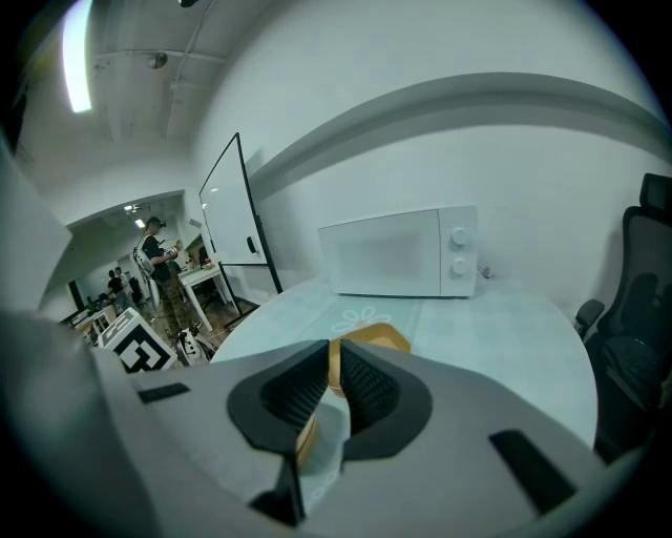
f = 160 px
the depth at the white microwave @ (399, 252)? 41.4 centimeters
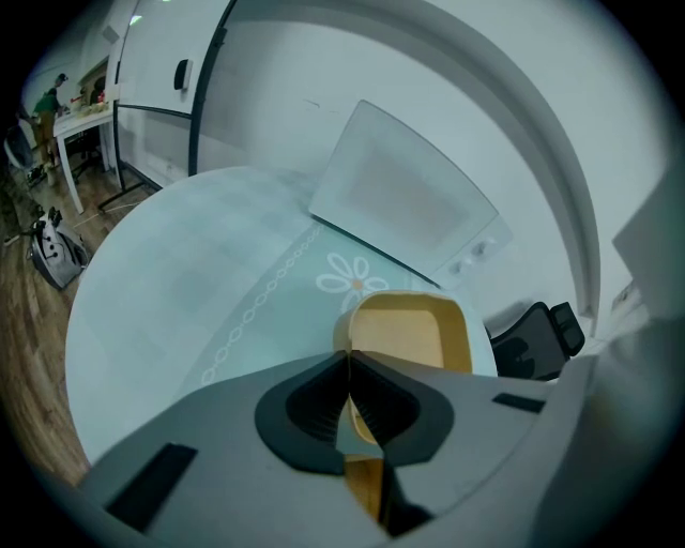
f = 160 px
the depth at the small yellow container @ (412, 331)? 16.9 centimeters
